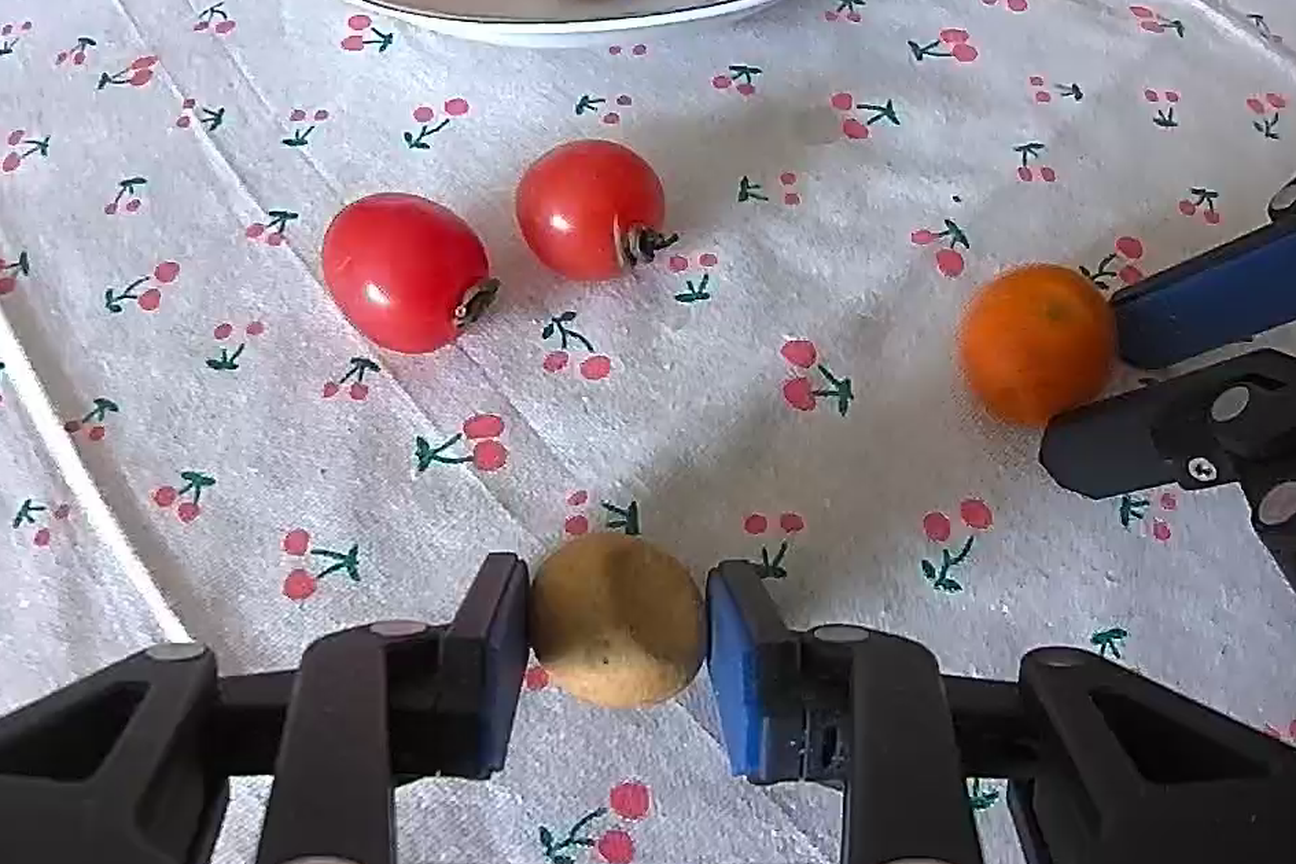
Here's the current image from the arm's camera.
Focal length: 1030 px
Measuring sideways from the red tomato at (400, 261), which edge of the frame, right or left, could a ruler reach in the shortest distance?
Left.
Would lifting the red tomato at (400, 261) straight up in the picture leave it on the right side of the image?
No.
